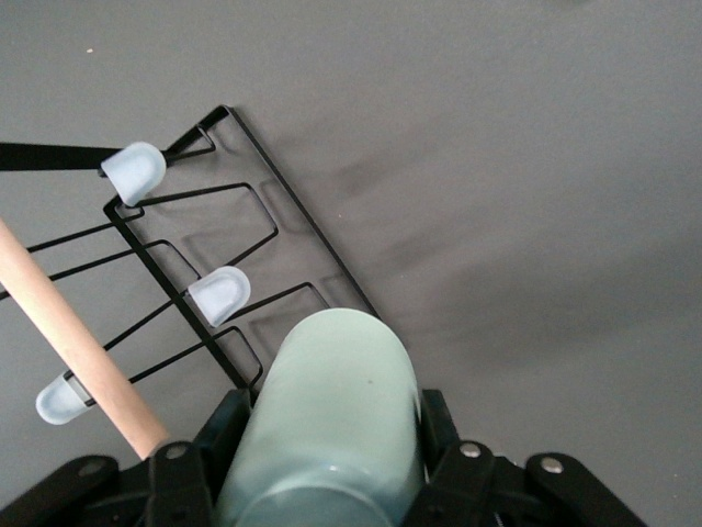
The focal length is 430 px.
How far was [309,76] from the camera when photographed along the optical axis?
11.94 inches

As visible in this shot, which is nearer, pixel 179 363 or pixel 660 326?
pixel 660 326

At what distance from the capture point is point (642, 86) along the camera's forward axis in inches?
11.07

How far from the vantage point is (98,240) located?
34.7 centimetres

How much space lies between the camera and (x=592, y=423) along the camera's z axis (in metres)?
0.336

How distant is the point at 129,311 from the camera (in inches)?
14.07

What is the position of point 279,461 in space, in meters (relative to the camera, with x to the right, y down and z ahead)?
(-0.018, 0.048, 0.104)

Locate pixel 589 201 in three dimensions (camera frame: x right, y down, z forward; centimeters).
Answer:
(16.8, -4.5, 30.0)

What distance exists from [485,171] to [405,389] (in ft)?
0.689

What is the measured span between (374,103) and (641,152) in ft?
0.615

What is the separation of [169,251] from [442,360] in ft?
0.776

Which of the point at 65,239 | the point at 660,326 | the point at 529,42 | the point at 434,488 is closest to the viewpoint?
the point at 434,488

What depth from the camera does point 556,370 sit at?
33.0 centimetres

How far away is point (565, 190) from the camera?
0.301m

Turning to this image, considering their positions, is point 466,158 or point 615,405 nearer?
point 466,158

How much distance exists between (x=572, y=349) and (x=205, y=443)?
0.293 m

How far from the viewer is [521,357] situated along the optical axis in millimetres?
331

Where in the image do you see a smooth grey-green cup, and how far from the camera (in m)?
[329,423], 0.113 m
